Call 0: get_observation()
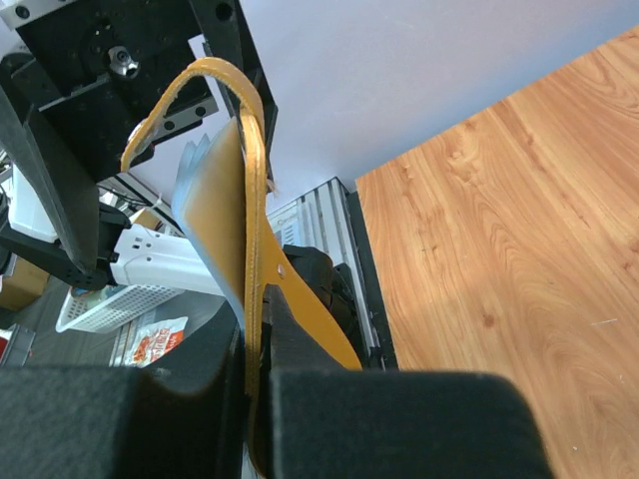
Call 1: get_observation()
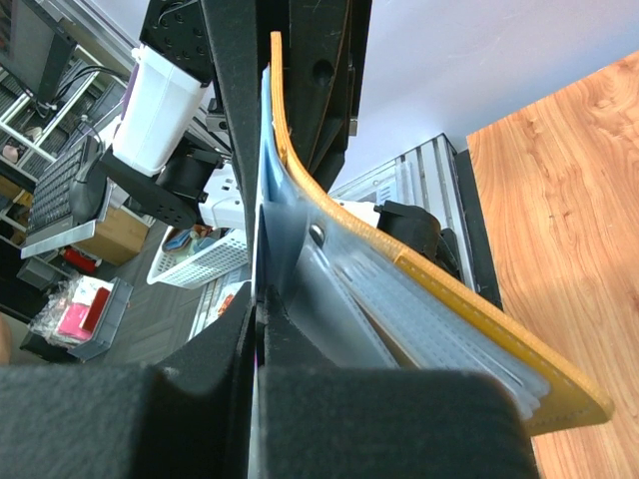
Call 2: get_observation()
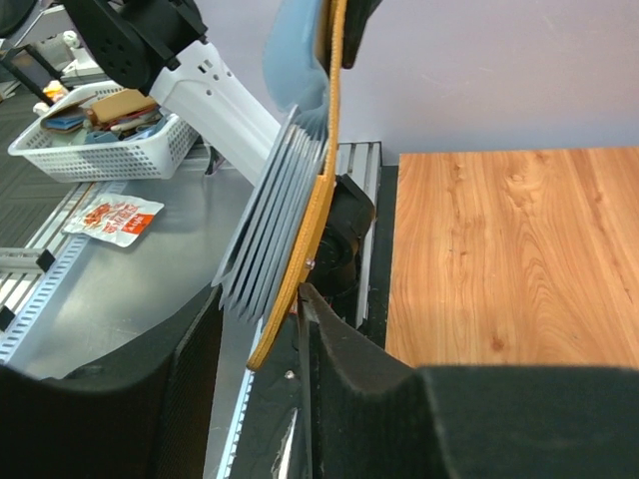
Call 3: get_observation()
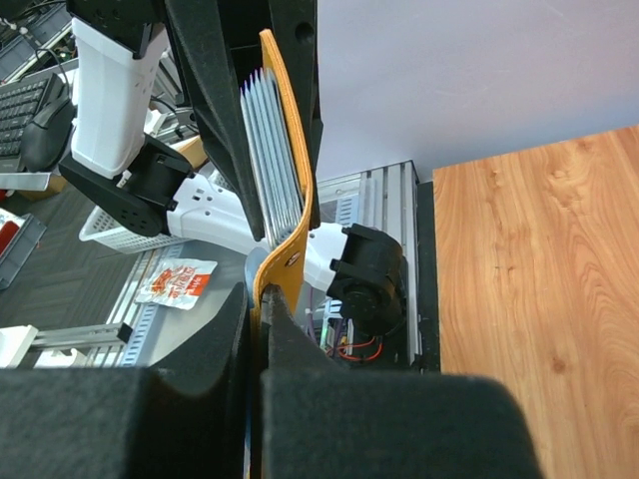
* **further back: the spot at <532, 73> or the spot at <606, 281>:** The spot at <532, 73>.
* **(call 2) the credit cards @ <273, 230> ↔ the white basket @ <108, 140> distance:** 0.671 m.
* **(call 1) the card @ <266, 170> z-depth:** 0.131 m.
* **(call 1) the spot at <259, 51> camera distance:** 0.158 m.
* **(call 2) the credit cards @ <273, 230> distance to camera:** 0.143 m.
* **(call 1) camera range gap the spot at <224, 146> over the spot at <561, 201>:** 0.213 m.
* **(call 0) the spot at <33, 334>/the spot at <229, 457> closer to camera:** The spot at <229, 457>.
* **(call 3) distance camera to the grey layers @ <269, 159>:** 0.157 m.
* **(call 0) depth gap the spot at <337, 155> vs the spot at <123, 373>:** 0.743 m.
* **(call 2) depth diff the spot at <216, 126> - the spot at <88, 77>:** -0.717 m.
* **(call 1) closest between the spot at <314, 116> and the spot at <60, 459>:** The spot at <60, 459>.
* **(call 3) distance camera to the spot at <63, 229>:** 3.144 m.
